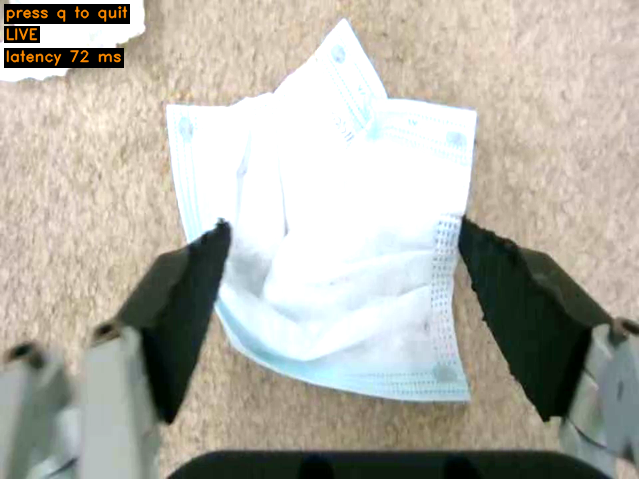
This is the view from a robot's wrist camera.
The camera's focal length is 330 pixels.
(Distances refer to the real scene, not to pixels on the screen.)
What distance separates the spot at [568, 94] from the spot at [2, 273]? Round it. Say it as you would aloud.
Ten inches
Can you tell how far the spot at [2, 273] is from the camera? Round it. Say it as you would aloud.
Six inches
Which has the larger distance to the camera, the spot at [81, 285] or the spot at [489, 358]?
The spot at [81, 285]
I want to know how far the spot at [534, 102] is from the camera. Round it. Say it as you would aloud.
Five inches
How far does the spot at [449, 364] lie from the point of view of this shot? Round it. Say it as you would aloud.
Five inches
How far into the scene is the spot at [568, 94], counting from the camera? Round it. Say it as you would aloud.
Five inches
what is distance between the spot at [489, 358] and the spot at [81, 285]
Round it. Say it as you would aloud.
Seven inches
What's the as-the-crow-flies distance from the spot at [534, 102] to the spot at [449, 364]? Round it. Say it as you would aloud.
Four inches
